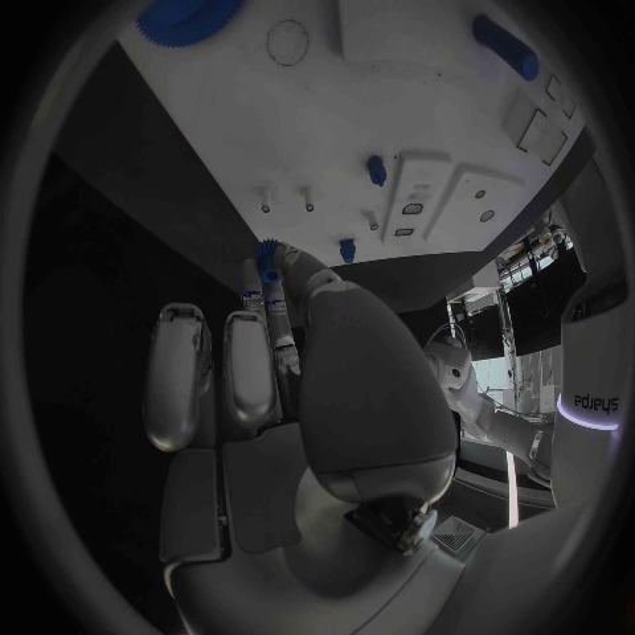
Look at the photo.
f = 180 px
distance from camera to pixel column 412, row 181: 130 millimetres
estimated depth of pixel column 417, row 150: 108 millimetres
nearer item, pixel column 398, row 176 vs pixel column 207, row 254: Pixel column 398, row 176
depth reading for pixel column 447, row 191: 137 millimetres
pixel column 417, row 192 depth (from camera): 139 millimetres
